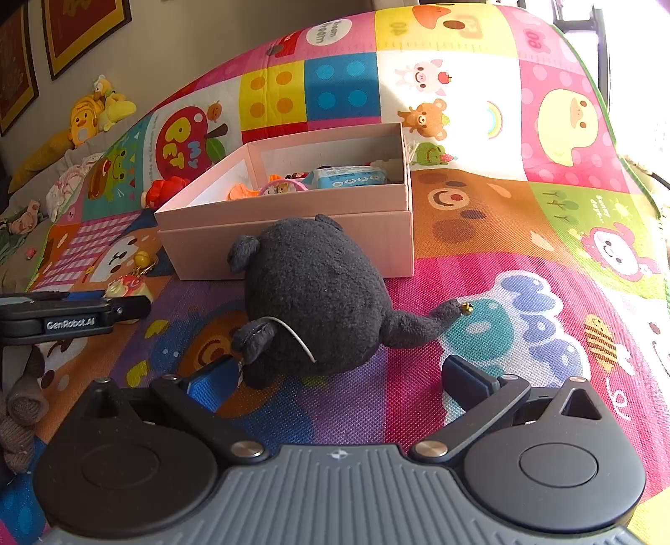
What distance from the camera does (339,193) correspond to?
0.18 m

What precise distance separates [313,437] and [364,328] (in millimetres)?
62

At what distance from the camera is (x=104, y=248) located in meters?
0.37

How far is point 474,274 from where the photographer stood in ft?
0.66

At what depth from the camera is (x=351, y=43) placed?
1.119 feet

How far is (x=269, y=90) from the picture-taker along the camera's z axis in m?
0.37

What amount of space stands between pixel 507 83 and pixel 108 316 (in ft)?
1.66

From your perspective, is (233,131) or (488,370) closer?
(488,370)

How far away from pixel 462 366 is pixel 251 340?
0.08m

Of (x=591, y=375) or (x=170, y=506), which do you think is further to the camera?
(x=591, y=375)

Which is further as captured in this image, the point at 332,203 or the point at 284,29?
the point at 284,29

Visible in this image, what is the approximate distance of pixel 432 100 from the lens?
13.73 inches

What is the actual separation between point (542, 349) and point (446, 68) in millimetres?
371

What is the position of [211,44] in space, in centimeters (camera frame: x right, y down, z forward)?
(-53.2, -99.2, 93.2)

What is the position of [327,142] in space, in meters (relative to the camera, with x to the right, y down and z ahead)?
(-0.014, -0.165, 0.342)

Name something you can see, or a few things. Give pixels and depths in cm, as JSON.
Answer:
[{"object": "black plush", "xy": [318, 294], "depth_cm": 12.2}]

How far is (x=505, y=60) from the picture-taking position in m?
0.30

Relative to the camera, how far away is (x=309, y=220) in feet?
0.48
